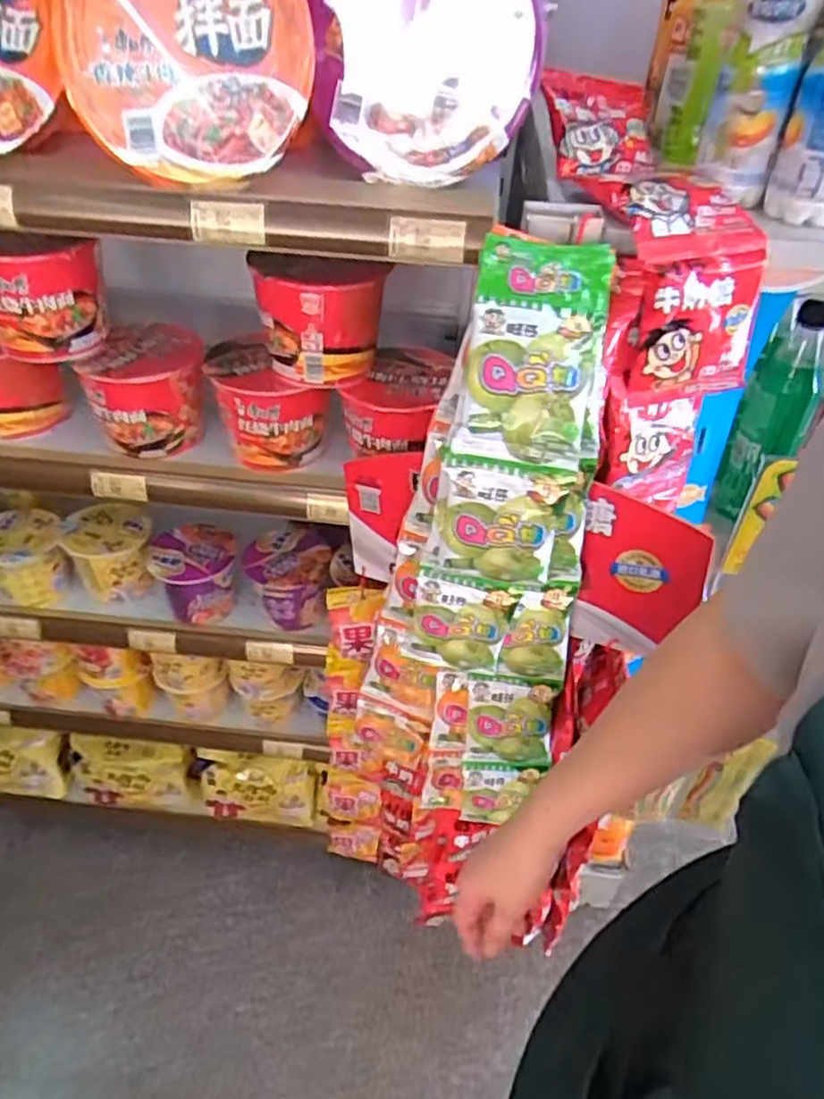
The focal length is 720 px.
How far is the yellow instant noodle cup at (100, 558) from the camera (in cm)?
94.7
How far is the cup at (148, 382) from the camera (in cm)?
78.2
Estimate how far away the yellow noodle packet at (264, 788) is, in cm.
123.8
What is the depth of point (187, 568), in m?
0.877
